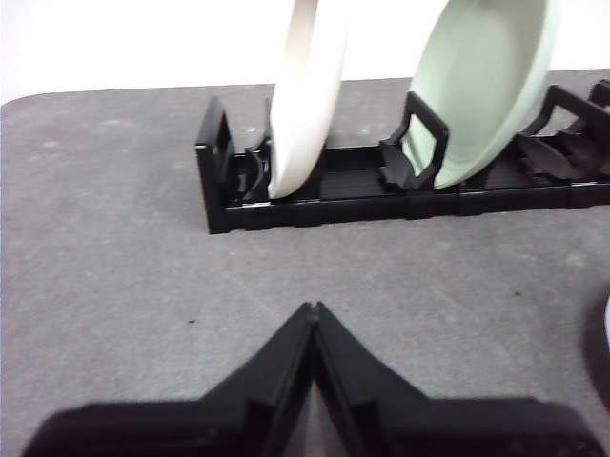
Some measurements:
The rack located at x=315, y=195 nearer to the lens than the cream plate located at x=305, y=95? Answer in JSON.
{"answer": false}
For this image, is the green plate located at x=486, y=86 less than 90 cm away from the camera? Answer in JSON.
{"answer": true}
How far is the green plate located at x=486, y=86 located from the cream plate located at x=305, y=95, in centimetres? Answer in JSON.
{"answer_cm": 17.8}
Could you estimate how far point x=120, y=110 is from the camera, in centimetres? Answer in JSON.
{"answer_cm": 61.8}
So is point x=25, y=396 further from the camera than 16 cm, would you say? Answer in JSON.
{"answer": true}
depth from camera for point x=36, y=58
Use centimetres. Answer in JSON.
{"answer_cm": 66.9}
How far from the camera would you say point x=526, y=169 is, in centimetres? Answer in JSON.
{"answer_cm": 43.6}
Give me the range from the camera to point x=420, y=342. Use centimetres. Answer in JSON.
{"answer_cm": 26.4}
